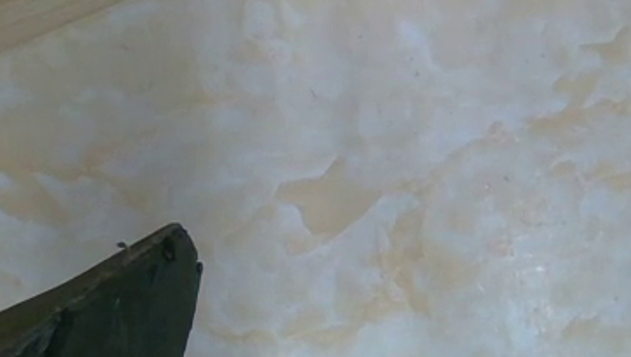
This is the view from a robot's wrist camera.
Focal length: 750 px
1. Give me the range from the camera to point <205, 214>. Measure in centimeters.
30.3 centimeters
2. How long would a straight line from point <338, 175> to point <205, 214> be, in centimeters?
5.5 centimeters
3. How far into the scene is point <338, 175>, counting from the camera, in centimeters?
31.0 centimeters
